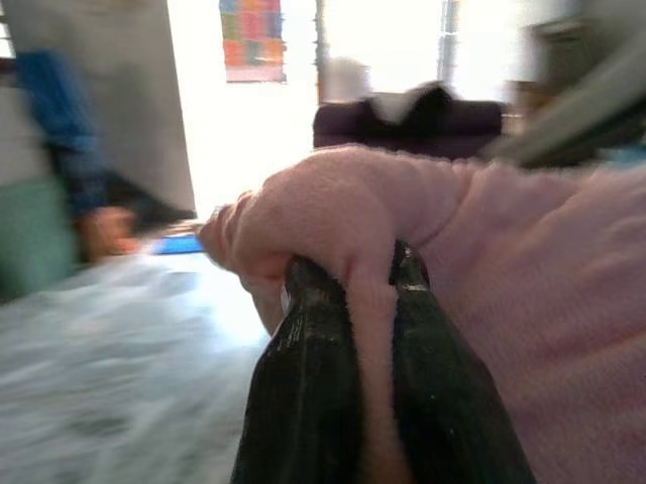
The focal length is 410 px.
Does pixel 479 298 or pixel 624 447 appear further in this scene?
pixel 479 298

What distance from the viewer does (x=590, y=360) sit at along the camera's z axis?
0.081 metres

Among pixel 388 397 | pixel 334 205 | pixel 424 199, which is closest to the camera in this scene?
pixel 388 397

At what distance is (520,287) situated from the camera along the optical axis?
0.321 feet

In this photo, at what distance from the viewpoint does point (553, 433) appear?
73mm

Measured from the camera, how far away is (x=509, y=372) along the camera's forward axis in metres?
0.083

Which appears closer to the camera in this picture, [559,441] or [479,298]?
[559,441]

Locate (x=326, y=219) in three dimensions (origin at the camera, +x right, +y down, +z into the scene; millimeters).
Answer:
(0, -4, 83)

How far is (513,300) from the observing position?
3.76 inches

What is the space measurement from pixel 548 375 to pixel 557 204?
61 mm

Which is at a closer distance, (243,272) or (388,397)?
(388,397)

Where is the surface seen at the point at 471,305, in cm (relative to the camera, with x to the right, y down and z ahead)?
(3.5, 1.6, 9.8)

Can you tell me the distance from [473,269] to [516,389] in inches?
1.31

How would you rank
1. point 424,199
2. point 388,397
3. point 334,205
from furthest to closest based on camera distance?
point 424,199 > point 334,205 > point 388,397

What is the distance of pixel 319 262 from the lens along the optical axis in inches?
3.18

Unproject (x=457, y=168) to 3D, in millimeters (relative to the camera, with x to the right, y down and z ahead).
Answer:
(41, -22, 129)

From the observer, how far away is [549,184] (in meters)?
0.129

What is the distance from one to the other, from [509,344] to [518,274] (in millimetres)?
21

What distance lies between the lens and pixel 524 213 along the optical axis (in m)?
0.119

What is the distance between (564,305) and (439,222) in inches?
1.38

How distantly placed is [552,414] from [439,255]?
43mm

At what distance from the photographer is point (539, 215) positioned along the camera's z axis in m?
0.119
